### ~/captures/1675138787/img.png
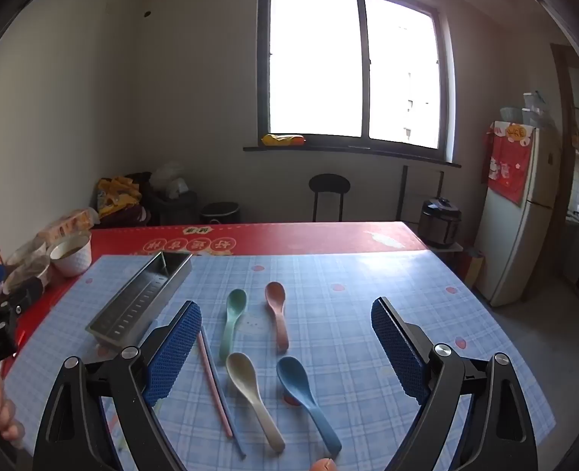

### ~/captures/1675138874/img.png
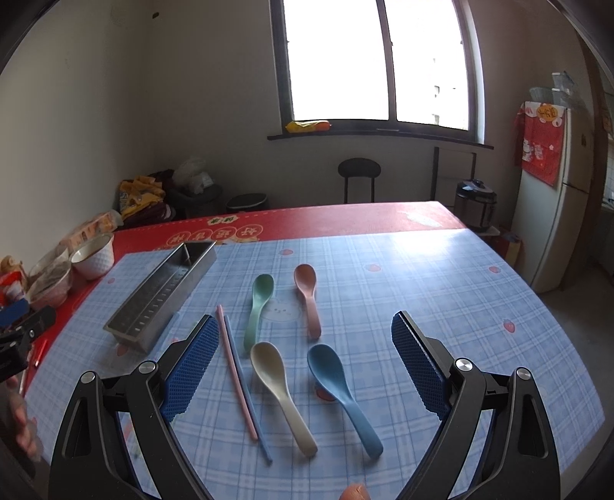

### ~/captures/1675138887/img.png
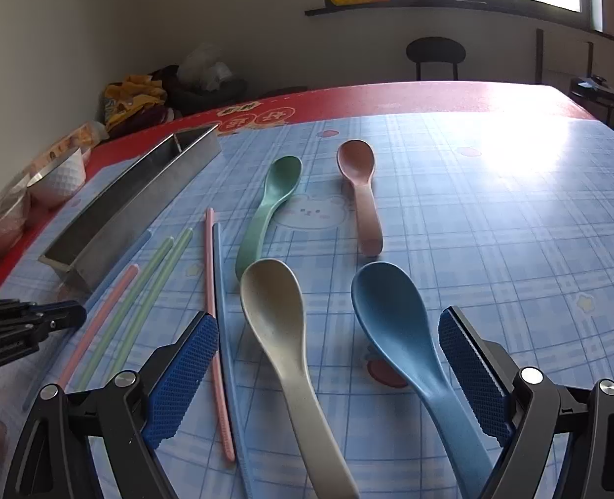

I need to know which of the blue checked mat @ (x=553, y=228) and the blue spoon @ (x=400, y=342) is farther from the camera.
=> the blue checked mat
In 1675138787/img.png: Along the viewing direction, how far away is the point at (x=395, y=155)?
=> about 53.7 inches
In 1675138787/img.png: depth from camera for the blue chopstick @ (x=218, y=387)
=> about 9.7 inches
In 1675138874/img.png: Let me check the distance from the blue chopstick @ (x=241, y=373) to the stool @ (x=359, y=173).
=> about 48.3 inches
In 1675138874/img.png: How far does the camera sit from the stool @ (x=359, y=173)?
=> about 49.2 inches
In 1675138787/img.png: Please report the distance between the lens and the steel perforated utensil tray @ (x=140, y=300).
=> about 15.5 inches
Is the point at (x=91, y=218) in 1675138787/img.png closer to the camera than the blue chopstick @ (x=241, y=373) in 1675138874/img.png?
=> nope
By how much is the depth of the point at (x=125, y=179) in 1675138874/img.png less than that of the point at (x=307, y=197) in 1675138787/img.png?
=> 19.9 inches
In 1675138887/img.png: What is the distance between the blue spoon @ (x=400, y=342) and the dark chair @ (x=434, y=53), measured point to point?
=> about 47.8 inches
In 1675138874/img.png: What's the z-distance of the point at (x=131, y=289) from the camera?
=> about 16.5 inches
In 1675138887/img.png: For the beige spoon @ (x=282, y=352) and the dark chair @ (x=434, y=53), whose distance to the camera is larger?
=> the dark chair
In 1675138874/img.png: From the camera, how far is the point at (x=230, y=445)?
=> about 6.9 inches
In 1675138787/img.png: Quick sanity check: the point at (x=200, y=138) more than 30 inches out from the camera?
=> yep
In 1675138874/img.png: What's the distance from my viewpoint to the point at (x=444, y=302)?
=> about 12.7 inches
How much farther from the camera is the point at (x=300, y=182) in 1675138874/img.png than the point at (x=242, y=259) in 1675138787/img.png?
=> 31.9 inches
